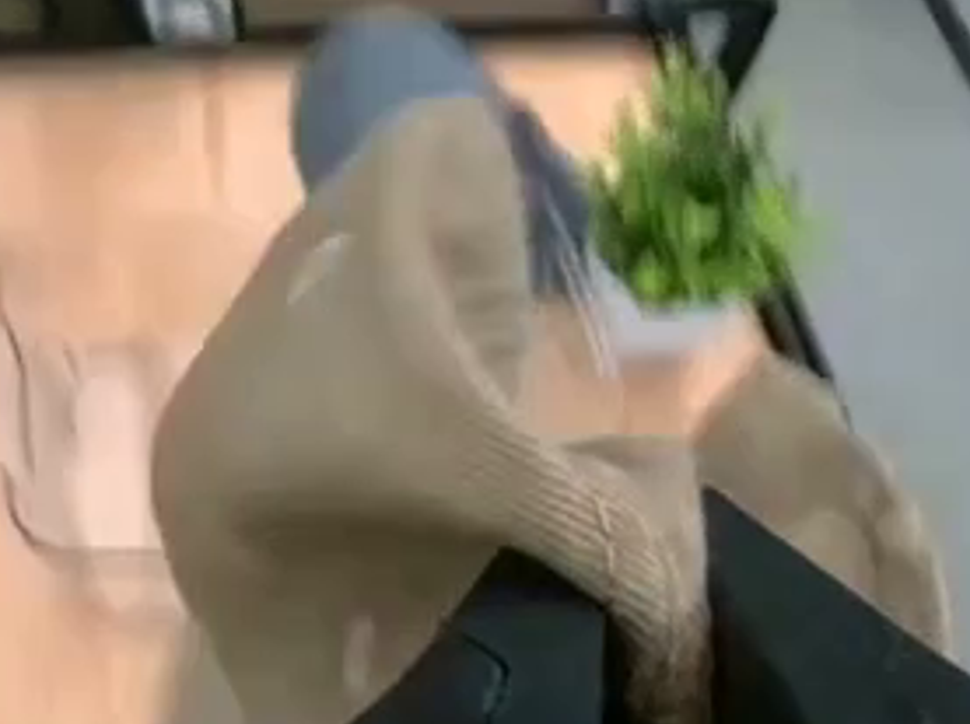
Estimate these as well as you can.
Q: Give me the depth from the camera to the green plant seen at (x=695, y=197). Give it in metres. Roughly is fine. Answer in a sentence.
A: The distance from the camera to the green plant seen at (x=695, y=197) is 0.53 m.
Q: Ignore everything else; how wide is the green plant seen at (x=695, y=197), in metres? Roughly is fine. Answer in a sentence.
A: A grasp on the green plant seen at (x=695, y=197) requires a jaw opening of about 0.11 m.
